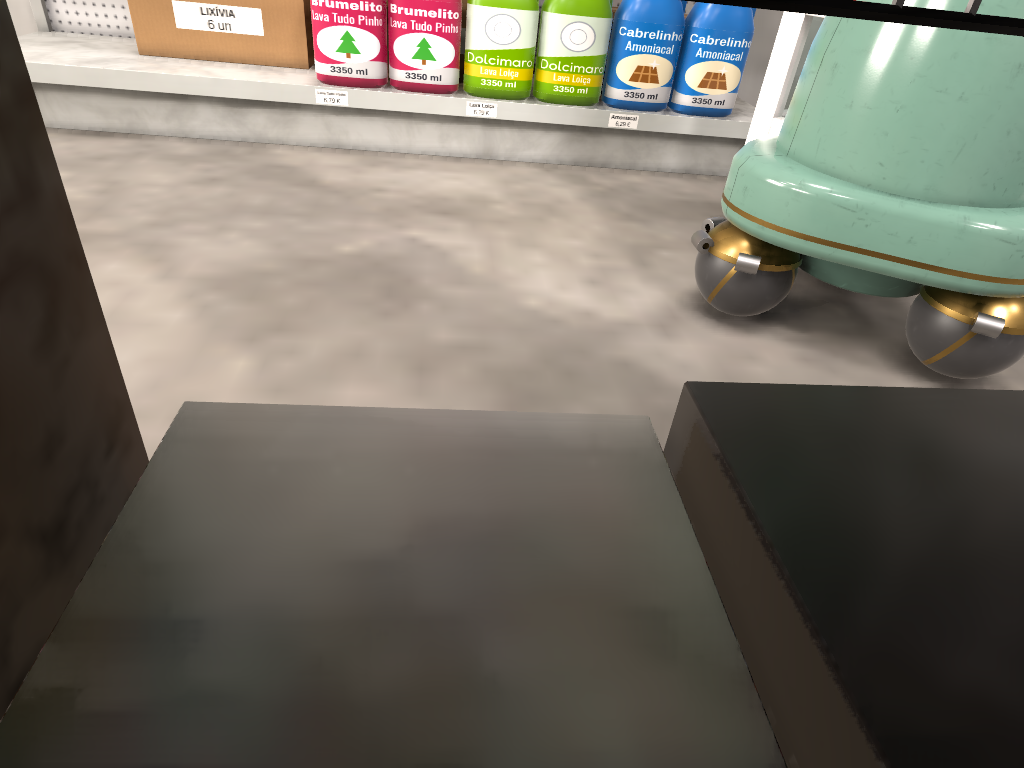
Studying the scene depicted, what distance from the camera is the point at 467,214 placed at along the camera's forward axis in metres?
1.347

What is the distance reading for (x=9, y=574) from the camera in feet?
0.677

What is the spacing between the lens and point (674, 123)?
1.635 m

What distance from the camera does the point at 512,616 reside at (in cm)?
19.6

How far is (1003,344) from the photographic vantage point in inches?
34.61

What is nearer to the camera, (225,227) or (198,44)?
(225,227)

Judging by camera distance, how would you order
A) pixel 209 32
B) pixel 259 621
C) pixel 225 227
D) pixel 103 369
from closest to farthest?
pixel 259 621
pixel 103 369
pixel 225 227
pixel 209 32

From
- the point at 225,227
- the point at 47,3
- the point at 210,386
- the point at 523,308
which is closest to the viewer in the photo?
the point at 210,386

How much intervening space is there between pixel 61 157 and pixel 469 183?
0.891 m

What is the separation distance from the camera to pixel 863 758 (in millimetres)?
158

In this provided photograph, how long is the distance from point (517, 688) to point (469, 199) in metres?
1.343

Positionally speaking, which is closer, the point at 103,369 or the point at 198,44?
the point at 103,369

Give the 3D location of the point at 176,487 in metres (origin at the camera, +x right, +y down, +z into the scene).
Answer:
(-0.118, 0.037, 0.226)

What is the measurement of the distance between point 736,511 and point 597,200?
1.363m

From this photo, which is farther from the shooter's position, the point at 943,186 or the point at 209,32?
the point at 209,32

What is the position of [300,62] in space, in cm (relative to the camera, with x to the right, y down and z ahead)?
(-55.0, -83.6, 166.3)

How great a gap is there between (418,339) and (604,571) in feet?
2.433

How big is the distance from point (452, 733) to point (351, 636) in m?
0.041

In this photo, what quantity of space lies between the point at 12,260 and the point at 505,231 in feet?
3.704

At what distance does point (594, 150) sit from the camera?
5.551ft

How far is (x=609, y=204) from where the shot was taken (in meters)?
1.483

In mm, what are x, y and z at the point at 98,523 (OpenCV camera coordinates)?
(-168, 57, 261)

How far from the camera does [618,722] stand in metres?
0.172
